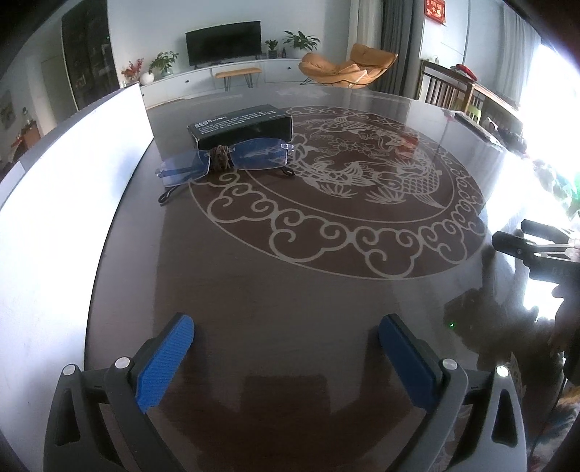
(1) What's the z-distance of the black box located at (241, 125) from the camera?
Solution: roughly 18.5 centimetres
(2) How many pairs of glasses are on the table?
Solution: There is one pair of glasses on the table.
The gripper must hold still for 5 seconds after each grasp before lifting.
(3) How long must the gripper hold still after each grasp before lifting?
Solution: It must hold still for 5 seconds.
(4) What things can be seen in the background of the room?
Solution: A television, potted plants, a white cabinet, an orange-brown chair and curtains.
(5) How distant is the surface at (339, 364) from the black box located at (241, 125)?
Solution: roughly 20.7 centimetres
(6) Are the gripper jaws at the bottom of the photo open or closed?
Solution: The gripper jaws are open.
